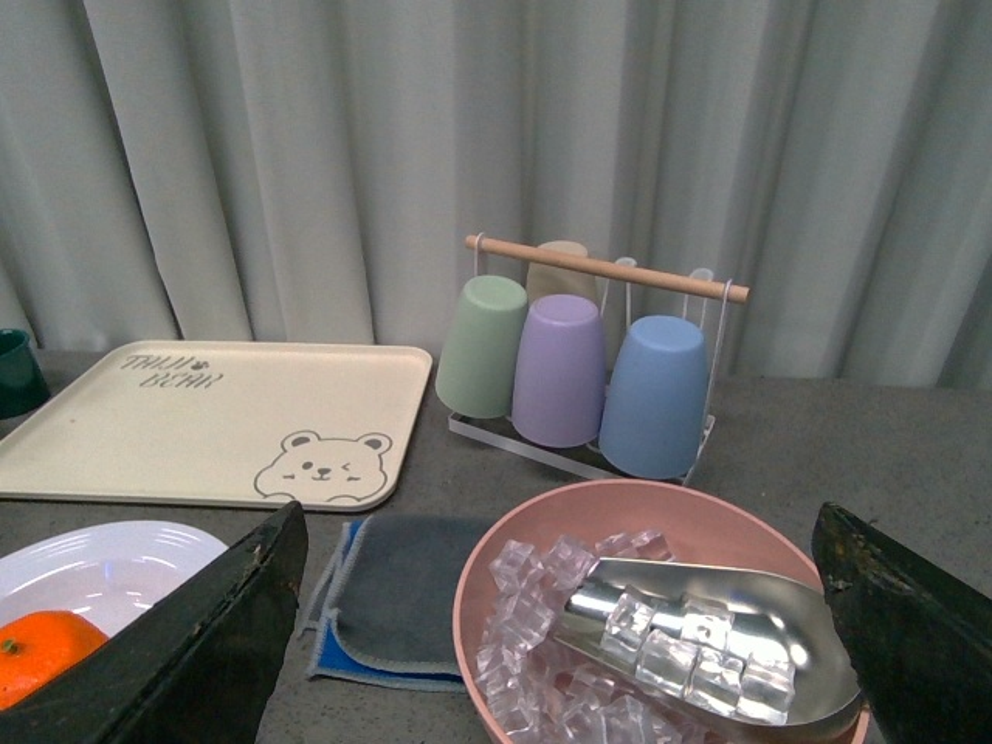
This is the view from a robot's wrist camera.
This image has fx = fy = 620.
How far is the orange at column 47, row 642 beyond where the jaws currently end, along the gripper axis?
14.4 centimeters

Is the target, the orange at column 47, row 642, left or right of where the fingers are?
left

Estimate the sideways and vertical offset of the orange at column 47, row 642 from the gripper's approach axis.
25.8 centimeters to the left and 22.6 centimeters down

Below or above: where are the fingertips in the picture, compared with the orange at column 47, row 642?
above

